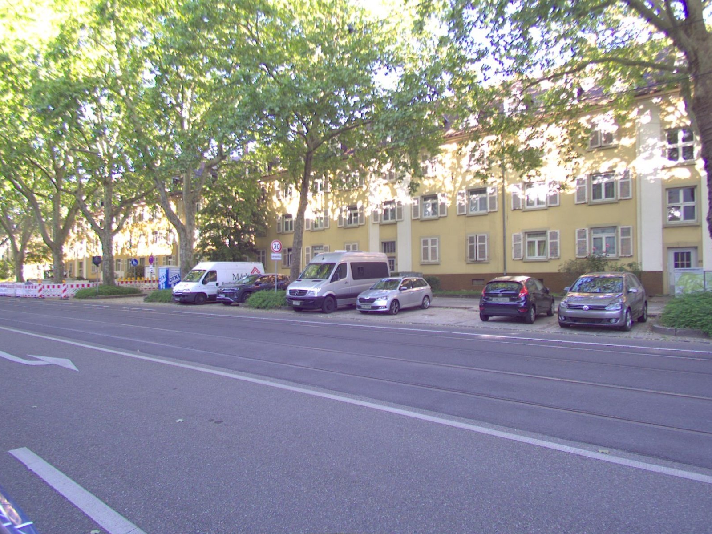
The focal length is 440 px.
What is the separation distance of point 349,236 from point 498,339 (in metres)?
25.1

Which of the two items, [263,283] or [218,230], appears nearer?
[263,283]

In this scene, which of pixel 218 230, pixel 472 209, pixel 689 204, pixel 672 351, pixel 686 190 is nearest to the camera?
pixel 672 351

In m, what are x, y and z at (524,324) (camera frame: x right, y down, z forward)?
(5.31, 1.76, 14.21)

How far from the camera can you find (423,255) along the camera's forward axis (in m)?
30.7

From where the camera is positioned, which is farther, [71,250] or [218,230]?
[71,250]

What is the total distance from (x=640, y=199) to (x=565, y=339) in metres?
17.2

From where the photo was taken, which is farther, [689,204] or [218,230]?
[218,230]

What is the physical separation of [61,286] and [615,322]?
40923mm

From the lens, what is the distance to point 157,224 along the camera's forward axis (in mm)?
50455

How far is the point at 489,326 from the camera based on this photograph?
13.8 meters

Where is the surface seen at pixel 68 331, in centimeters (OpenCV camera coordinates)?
(-787, 172, 1187)

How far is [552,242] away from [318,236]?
17.9 meters

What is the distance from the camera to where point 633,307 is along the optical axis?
1244 centimetres

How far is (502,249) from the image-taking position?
1083 inches

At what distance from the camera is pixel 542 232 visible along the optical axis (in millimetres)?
26223

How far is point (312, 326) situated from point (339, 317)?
15.1 feet

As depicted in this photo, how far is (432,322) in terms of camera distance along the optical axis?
15.2m

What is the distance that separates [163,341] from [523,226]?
22.6 m

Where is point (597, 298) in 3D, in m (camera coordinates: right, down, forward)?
(6.59, 0.84, 12.37)

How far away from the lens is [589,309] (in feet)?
39.9

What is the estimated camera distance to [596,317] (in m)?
12.1

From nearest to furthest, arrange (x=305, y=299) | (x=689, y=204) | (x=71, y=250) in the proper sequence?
1. (x=305, y=299)
2. (x=689, y=204)
3. (x=71, y=250)
